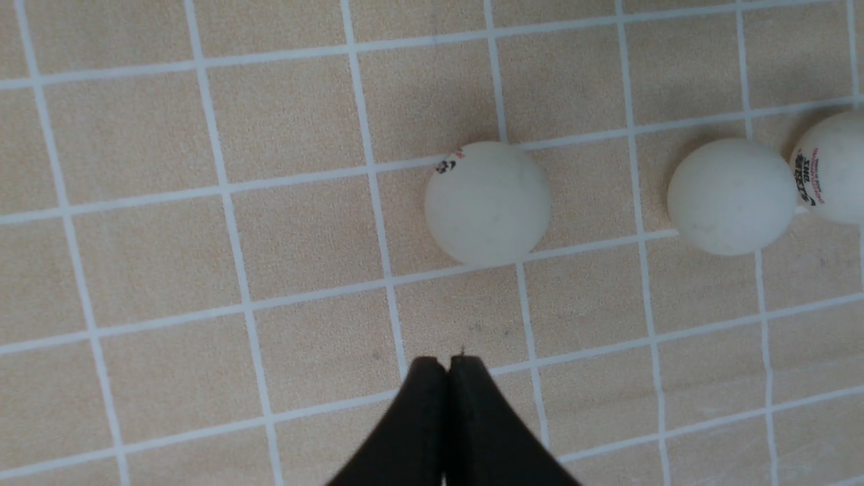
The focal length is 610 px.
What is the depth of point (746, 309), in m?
0.236
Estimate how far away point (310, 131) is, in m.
0.198
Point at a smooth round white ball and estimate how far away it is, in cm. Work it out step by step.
Pixel: (487, 190)
Edge pixels: (424, 204), (551, 204)
Size in the image = 551 − 424 = 127 px
Real size ≈ 3.8 cm
Distance = focal length × real size / size in the image = 610 × 3.8 / 127 = 18.3 cm
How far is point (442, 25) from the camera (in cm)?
20.3
